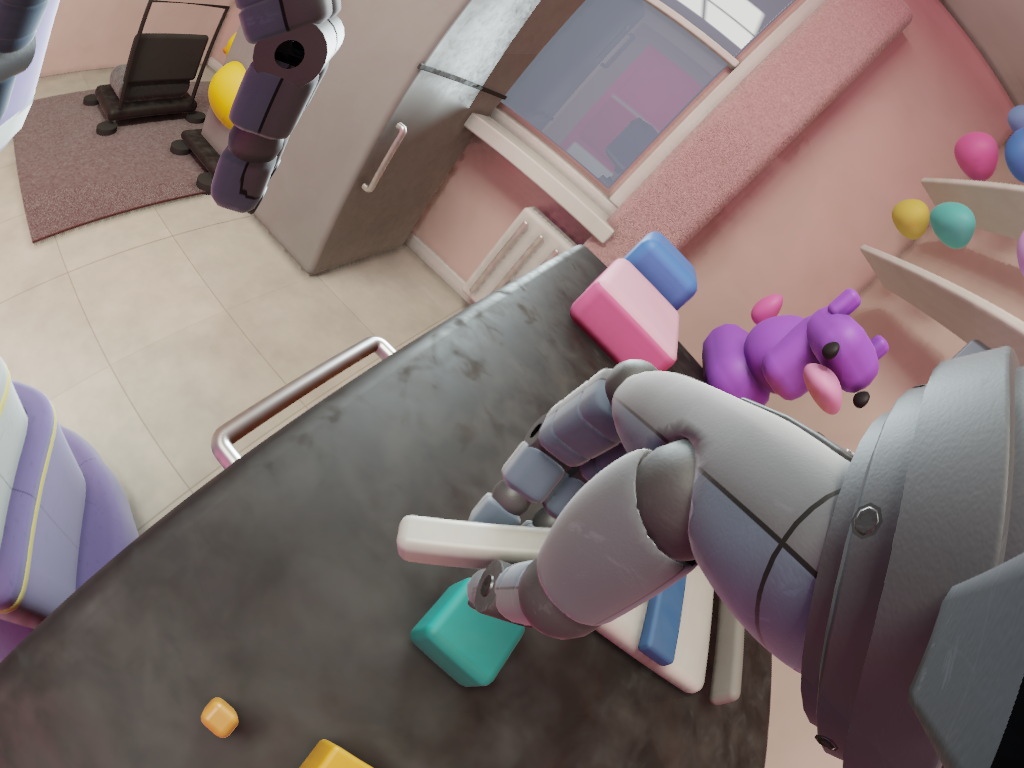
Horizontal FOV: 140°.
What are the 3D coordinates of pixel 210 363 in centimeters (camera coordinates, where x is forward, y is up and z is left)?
(103.5, 6.1, 90.4)

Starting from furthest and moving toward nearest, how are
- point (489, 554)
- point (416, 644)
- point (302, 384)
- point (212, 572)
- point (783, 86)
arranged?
point (783, 86), point (302, 384), point (416, 644), point (212, 572), point (489, 554)

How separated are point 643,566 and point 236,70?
209.9 centimetres

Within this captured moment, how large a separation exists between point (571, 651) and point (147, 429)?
1.14 m

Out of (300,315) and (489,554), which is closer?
(489,554)

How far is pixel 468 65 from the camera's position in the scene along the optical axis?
113.4 cm

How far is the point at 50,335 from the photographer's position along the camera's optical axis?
674mm

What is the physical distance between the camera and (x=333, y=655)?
173mm

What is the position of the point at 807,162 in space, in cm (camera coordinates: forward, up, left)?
(120.3, 87.1, -116.2)

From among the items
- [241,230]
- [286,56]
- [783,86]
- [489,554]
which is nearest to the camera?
[286,56]

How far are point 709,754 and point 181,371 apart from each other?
139.3cm

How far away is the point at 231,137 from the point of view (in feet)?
0.23

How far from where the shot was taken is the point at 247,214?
4.809 feet

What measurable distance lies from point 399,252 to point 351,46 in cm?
108.6

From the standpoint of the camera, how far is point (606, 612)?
0.08m

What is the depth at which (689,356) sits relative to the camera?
876mm

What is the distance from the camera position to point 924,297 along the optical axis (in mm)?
714

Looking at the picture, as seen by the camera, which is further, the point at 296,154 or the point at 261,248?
the point at 261,248

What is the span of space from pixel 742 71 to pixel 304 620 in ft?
6.18

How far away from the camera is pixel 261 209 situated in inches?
56.72

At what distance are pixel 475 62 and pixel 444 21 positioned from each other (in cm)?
27.5

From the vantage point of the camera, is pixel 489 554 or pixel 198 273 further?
pixel 198 273

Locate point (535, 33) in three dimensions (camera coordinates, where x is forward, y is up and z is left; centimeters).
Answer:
(120.1, 132.6, -8.9)
